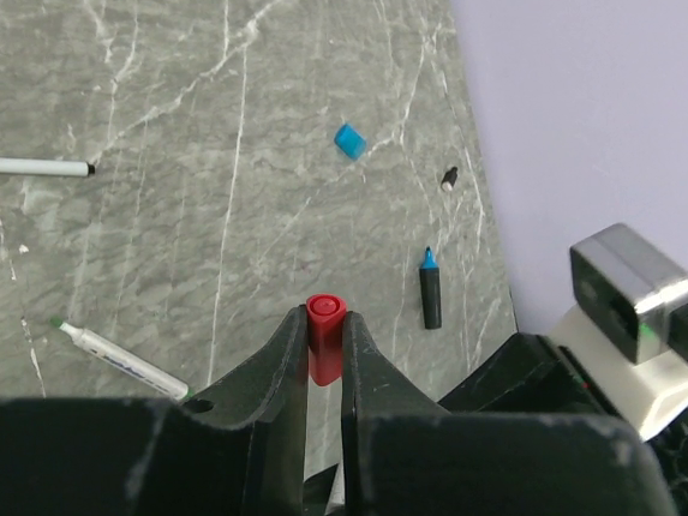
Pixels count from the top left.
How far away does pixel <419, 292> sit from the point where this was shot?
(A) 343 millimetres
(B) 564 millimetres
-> (B)
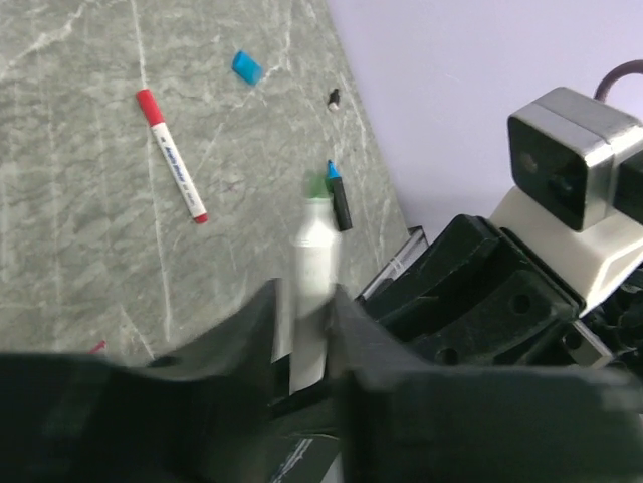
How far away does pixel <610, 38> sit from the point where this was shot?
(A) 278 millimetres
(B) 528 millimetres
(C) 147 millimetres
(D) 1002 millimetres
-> (B)
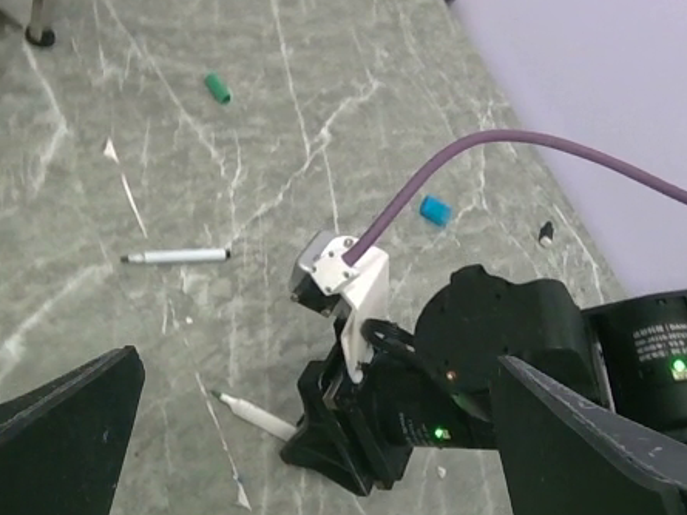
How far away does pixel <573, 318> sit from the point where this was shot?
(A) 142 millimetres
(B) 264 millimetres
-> (B)
